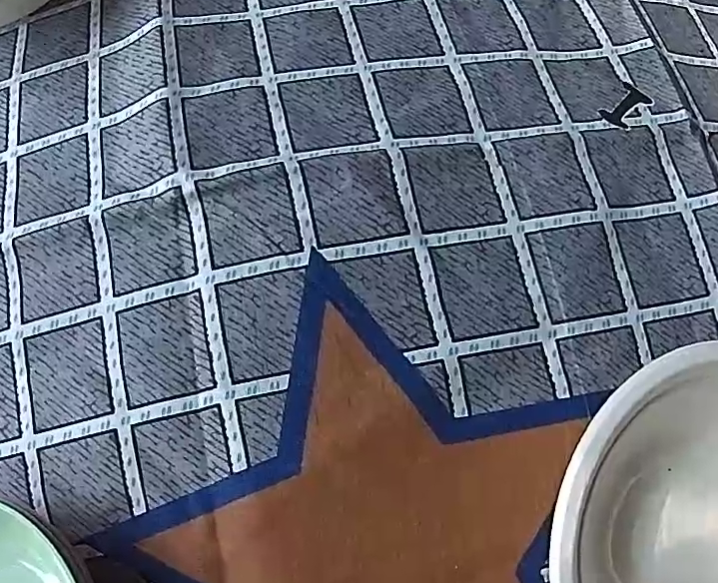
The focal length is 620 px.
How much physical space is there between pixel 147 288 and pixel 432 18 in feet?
0.563

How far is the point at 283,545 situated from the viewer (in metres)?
0.189

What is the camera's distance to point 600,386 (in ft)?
0.703

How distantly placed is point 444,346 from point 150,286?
0.109 meters

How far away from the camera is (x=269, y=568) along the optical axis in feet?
0.612

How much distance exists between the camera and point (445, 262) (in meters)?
0.226

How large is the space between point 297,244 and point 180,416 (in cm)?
7.4

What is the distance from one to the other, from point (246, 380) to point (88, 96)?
14.9 centimetres

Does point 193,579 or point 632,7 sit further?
point 632,7

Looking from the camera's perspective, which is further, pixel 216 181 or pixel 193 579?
pixel 216 181

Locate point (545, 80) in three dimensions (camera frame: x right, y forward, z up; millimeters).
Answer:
(81, 256, 98)

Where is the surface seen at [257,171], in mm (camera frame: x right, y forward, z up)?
(-38, 226, 46)

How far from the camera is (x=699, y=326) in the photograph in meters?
0.222

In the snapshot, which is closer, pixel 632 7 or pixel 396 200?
pixel 396 200

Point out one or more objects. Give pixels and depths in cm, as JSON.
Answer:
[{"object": "table", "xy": [387, 156], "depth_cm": 23.3}, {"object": "brown star", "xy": [376, 537], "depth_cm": 19.2}]

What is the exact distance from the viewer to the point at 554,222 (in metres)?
0.232

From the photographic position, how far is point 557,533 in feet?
0.508

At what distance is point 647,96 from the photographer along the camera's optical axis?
25.1 centimetres
